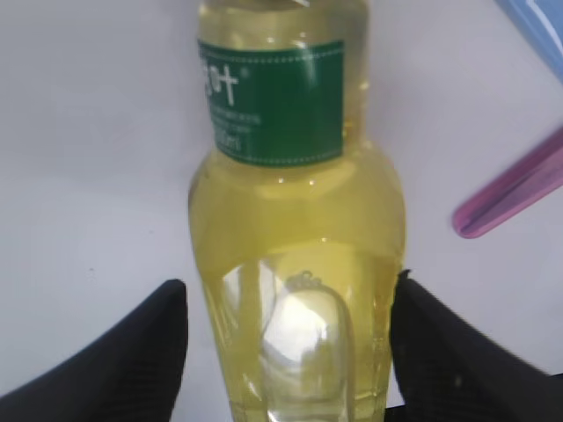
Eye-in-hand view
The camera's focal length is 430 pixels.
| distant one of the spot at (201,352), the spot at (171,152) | the spot at (201,352) |
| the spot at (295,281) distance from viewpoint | 11 centimeters |
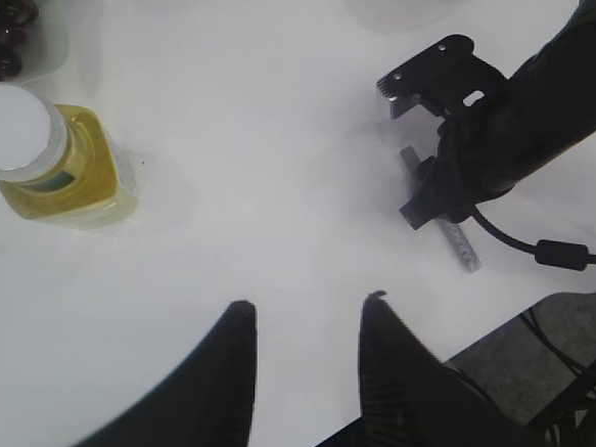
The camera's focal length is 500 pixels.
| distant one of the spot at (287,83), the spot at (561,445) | the spot at (561,445) |
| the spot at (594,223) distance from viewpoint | 50 centimeters |
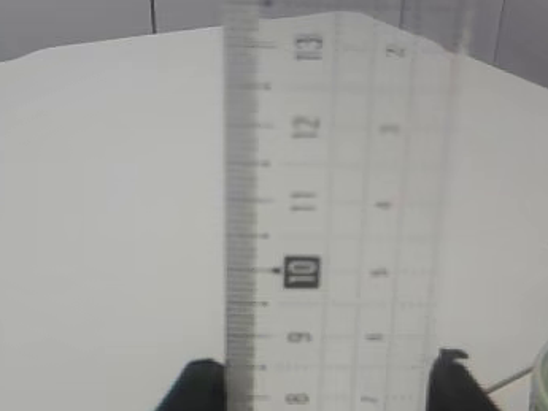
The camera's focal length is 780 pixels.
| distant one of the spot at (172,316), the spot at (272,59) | the spot at (172,316) |
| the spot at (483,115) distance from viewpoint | 71 centimeters |
